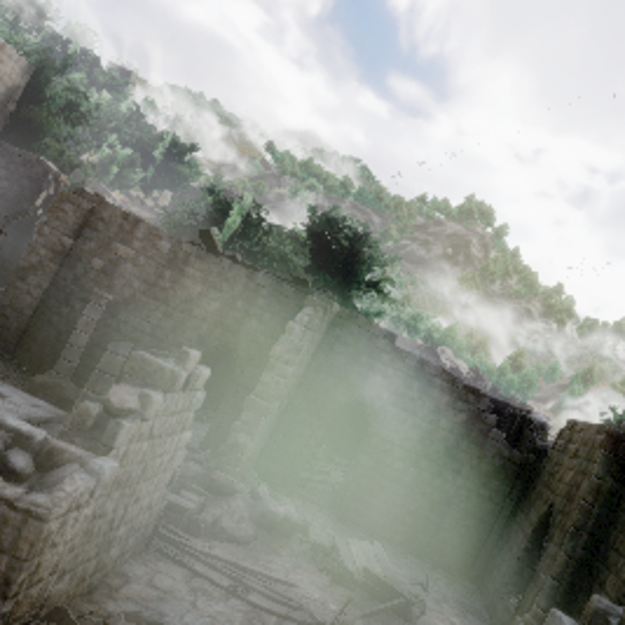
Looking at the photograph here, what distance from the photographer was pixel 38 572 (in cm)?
856

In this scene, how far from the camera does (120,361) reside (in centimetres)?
1871

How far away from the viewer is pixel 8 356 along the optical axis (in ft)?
94.8

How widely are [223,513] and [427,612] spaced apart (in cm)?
641

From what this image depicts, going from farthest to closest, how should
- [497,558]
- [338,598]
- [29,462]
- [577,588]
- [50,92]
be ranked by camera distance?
[50,92]
[497,558]
[338,598]
[577,588]
[29,462]

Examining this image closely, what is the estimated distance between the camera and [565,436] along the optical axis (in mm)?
23740

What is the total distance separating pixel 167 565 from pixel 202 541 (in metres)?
2.60

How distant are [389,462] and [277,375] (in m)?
6.85

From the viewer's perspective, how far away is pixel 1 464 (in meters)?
8.86

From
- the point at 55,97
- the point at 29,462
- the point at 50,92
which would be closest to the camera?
the point at 29,462

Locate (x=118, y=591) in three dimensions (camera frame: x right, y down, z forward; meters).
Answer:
(-3.21, 4.78, 13.27)

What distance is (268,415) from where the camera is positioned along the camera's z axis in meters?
22.9

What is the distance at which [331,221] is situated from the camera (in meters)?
54.9

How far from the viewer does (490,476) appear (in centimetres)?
2693

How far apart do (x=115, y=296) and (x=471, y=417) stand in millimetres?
13827

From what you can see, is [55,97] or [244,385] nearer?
[244,385]

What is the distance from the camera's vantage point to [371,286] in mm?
56885

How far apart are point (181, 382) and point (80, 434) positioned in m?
1.82

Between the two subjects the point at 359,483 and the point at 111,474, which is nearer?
the point at 111,474

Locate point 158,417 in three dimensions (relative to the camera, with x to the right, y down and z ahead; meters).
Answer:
(-2.27, 1.64, 11.92)

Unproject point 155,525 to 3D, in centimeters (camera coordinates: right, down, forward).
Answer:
(-302, 429, 1547)

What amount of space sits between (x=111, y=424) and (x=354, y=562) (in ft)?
38.8

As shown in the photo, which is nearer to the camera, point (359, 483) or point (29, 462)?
point (29, 462)
